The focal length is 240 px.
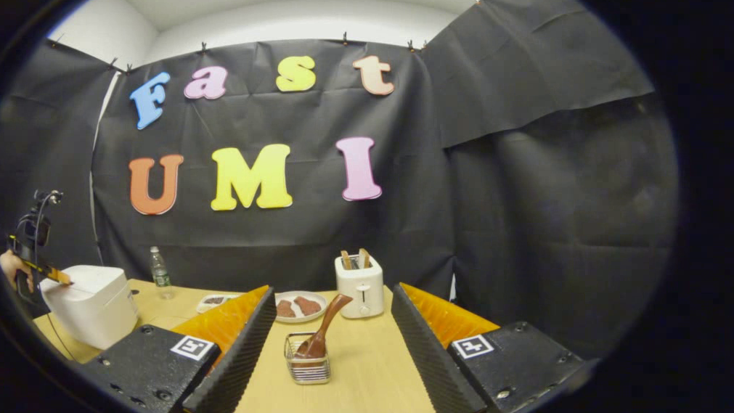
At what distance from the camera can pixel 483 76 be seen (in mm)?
767

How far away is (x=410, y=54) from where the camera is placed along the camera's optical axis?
111.0 centimetres

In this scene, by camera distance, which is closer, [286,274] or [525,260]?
[525,260]

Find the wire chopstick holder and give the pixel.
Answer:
(308, 366)

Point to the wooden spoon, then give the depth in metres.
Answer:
(324, 328), 0.378 metres

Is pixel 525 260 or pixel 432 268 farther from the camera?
pixel 432 268

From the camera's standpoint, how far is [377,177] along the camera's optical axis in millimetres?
1024

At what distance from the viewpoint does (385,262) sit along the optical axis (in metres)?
1.027

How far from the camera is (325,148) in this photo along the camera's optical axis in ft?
3.245

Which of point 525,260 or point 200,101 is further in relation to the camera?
point 200,101

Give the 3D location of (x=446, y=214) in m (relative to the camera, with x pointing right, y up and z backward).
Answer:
(0.391, -0.046, -1.090)

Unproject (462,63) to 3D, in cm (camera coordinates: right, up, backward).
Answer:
(50.1, 76.4, -85.6)

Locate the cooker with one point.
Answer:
(91, 303)

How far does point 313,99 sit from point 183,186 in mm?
765

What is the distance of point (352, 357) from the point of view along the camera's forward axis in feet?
1.366

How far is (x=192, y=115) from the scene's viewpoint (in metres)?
0.785

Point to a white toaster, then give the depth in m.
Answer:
[359, 286], 0.593 m

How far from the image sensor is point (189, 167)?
2.582 ft

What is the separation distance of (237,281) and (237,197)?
0.418 m

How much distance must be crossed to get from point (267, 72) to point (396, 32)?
95.6 cm

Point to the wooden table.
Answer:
(359, 390)

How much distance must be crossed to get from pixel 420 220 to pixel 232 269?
0.878m
